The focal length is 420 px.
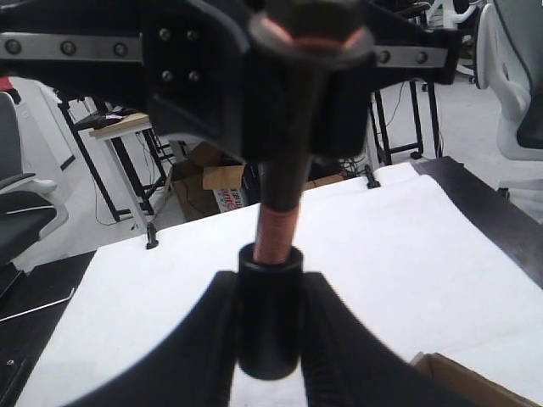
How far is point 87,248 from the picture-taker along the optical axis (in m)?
2.503

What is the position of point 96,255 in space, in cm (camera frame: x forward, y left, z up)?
(77.0, 32.3, -13.0)

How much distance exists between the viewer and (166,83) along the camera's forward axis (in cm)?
11.0

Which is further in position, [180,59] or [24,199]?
[24,199]

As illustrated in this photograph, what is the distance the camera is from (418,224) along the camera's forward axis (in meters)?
0.591

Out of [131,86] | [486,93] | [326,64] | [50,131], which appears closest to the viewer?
[326,64]

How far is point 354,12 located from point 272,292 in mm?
66

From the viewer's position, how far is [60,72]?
0.419 ft

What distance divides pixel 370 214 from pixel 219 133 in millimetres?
580

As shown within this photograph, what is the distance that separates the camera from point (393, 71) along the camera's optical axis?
15.6cm

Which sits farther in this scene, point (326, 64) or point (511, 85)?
point (511, 85)

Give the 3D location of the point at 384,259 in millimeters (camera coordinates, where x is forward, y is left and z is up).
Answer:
(543, -146, -97)

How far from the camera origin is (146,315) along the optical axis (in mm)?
572

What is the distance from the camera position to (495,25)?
126.4 centimetres

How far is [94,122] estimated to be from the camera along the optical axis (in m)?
1.877

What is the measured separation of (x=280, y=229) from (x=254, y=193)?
2.061m

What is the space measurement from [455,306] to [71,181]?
384.6 centimetres

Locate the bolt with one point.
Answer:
[285,195]

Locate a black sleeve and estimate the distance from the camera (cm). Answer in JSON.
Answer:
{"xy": [269, 326], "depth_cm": 10.6}
